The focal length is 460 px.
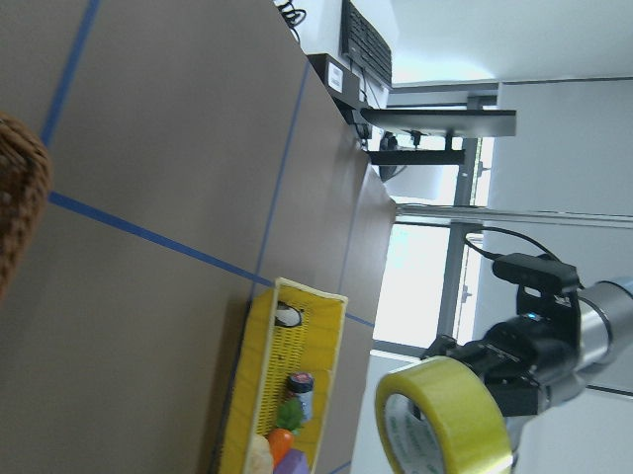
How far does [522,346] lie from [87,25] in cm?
50.4

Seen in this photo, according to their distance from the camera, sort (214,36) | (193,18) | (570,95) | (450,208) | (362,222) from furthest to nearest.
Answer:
(570,95), (450,208), (362,222), (214,36), (193,18)

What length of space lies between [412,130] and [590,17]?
1.725m

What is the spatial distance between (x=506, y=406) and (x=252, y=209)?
44.0 cm

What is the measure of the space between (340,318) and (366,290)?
1.374 ft

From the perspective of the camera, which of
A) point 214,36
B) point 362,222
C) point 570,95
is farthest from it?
point 570,95

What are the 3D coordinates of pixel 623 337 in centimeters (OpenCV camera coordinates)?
(32.6, 10.5, 48.6)

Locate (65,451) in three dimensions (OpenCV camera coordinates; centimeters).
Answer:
(-23.7, 20.2, 43.2)

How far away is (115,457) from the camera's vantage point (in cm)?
49.1

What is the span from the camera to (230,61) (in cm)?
60.8

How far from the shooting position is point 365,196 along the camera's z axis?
3.975 ft

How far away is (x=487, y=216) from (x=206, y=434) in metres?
1.083

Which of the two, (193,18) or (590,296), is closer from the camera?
(590,296)

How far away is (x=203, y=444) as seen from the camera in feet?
2.094

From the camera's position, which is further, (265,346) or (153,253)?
(265,346)

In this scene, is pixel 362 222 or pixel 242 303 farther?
pixel 362 222

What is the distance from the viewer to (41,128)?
14.91 inches

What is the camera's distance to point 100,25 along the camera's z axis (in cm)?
41.9

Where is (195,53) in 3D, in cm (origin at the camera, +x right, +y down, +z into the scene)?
(-14.3, -21.9, 54.2)

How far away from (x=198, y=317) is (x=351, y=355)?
0.720 meters

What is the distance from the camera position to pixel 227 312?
0.662 m

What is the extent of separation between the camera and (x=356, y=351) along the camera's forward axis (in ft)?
4.215

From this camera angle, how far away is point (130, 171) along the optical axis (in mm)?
470
